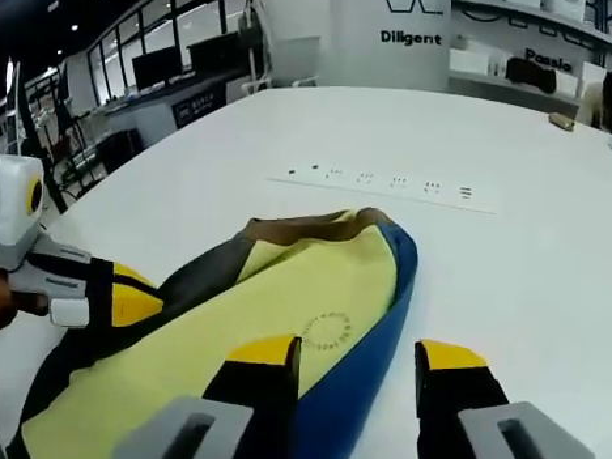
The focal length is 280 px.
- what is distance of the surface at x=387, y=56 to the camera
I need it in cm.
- Roughly 196.4cm.
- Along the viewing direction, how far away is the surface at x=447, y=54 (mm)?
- I'd say 1306mm.
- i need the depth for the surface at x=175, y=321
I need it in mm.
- It's about 187mm away.
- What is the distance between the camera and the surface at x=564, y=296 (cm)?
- About 15.2cm from the camera.
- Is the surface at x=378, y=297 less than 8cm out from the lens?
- No
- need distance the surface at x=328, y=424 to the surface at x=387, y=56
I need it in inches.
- Around 99.2in.
